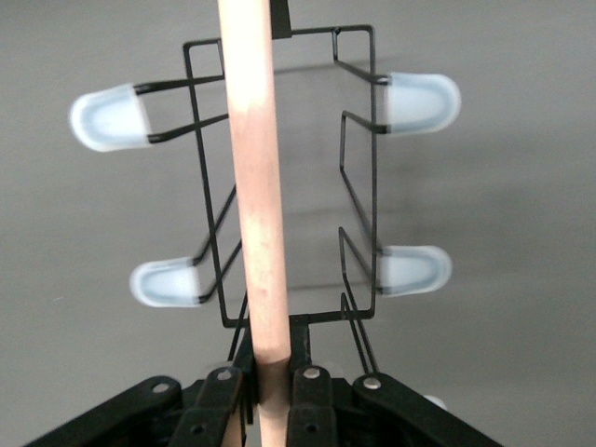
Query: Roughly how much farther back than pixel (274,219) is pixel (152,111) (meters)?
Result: Approx. 0.273 m
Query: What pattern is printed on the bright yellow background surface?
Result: The background surface is actually grey, and it looks plain.
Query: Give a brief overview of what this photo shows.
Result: A black gripper reaches in from the bottom edge, with a long pale stick running up the middle of the view. Behind the stick is a black wire frame with translucent, pale bluish-white tips on its prongs. The background is a plain grey surface.
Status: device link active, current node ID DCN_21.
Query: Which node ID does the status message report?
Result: The status message reports node ID DCN_21.
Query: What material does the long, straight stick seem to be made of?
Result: It seems to be made of wood.
